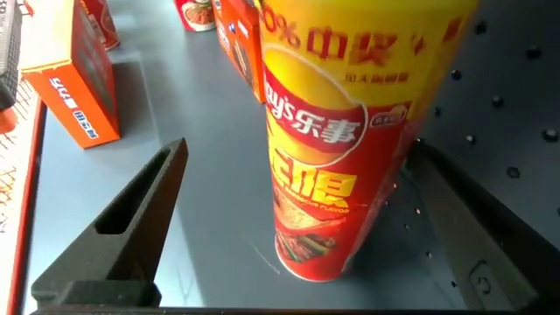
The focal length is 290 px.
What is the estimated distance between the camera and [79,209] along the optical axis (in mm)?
279

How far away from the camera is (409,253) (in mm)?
244

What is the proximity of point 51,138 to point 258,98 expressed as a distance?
9.91 inches

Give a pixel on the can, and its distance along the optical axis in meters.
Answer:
[332,149], 0.101 meters

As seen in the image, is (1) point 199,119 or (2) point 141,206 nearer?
(2) point 141,206

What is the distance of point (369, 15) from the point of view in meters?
0.066

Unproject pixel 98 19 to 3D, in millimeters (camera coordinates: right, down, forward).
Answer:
(-263, -200, 416)

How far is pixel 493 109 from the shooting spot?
142 millimetres

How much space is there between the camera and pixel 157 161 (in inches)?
4.10

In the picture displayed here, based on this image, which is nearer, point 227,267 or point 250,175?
point 227,267

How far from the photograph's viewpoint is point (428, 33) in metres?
0.070

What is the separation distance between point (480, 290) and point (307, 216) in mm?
75

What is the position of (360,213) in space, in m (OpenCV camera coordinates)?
(0.039, 0.028, 0.138)

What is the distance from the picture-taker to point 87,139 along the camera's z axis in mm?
313

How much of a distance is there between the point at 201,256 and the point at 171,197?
0.165 metres

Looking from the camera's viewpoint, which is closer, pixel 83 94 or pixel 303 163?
pixel 303 163

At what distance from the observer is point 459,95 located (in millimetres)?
156

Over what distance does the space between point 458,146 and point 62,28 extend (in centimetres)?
36.1
